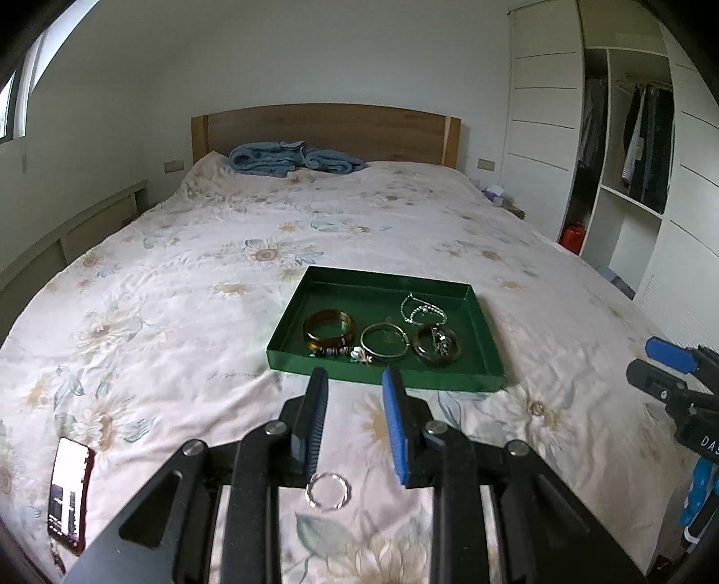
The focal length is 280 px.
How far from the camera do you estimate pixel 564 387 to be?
306 millimetres

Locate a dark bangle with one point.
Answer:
(436, 348)

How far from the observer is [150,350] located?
12.81 inches

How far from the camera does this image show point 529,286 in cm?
53.9

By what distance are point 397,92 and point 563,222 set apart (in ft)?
4.583

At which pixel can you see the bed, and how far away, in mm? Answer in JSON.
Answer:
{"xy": [180, 279], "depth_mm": 493}

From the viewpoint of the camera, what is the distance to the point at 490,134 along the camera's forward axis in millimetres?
1686

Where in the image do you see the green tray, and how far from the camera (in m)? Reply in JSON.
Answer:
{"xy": [488, 342], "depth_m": 0.365}

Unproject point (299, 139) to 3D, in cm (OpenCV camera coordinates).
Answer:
(-36.0, -103.1, 150.1)

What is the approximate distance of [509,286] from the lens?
530mm

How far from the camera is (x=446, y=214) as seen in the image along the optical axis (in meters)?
0.962

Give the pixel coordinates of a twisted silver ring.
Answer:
(328, 491)

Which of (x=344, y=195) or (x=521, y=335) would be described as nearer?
(x=521, y=335)

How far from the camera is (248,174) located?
126.3 cm

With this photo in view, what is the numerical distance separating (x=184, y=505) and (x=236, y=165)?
60.38 inches

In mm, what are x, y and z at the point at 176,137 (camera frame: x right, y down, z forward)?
(-1245, -1145, 1355)

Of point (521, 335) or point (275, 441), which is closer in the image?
point (275, 441)

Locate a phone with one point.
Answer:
[70, 492]

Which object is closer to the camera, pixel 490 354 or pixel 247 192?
pixel 490 354

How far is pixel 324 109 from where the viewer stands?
56.32 inches

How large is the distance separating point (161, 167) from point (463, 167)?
2.269m

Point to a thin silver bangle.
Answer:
(385, 344)

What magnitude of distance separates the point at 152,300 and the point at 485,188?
7.505ft
